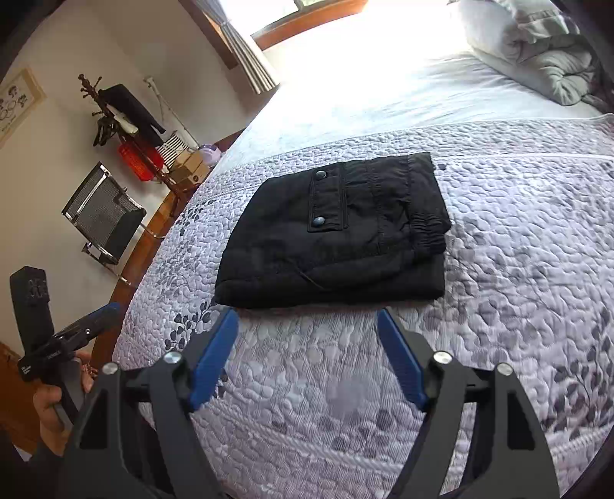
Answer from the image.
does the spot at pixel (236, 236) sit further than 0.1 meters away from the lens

Yes.

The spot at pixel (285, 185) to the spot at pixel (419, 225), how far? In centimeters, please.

Looks like 22.4 centimeters.

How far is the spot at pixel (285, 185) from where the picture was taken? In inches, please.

Estimated at 15.0 inches.

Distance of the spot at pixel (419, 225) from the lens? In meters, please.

Maybe 0.258 meters.

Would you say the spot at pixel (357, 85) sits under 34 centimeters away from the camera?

No.

